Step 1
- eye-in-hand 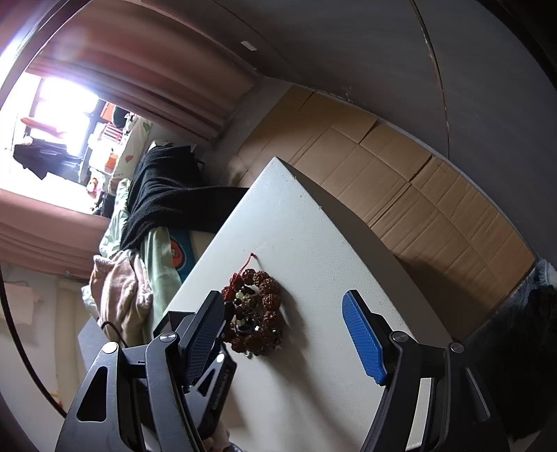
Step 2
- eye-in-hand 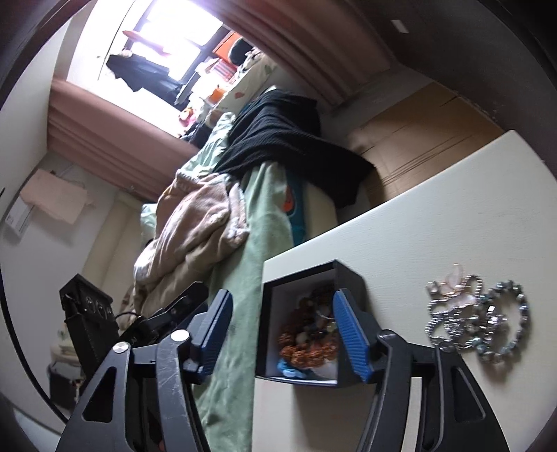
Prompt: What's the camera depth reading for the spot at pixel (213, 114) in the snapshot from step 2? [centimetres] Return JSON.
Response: {"estimate_cm": 140.6}

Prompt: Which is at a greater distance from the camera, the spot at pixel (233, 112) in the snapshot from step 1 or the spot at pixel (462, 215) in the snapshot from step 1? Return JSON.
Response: {"estimate": "spot at pixel (233, 112) in the snapshot from step 1"}

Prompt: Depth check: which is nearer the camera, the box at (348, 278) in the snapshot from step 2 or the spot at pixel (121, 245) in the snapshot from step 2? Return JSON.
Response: {"estimate": "box at (348, 278) in the snapshot from step 2"}

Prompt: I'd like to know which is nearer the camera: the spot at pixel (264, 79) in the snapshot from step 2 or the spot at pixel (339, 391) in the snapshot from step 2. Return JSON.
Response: {"estimate": "spot at pixel (339, 391) in the snapshot from step 2"}

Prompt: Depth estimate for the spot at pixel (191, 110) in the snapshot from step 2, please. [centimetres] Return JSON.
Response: {"estimate_cm": 199.6}

